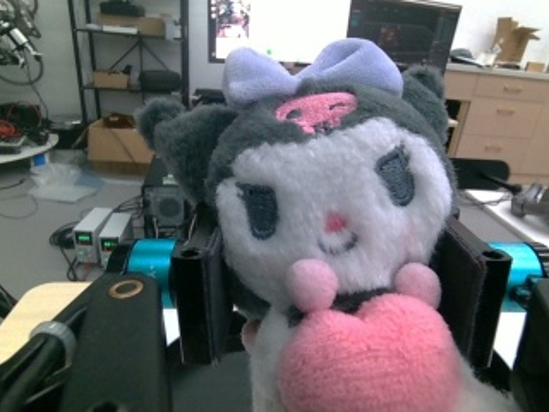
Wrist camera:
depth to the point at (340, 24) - 160 centimeters
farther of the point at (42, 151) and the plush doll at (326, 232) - the point at (42, 151)
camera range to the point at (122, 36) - 279 centimeters
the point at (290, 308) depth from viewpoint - 8 centimeters
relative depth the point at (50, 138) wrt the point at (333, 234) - 246 centimeters
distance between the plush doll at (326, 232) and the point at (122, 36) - 321 centimeters
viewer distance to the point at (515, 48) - 277 centimeters
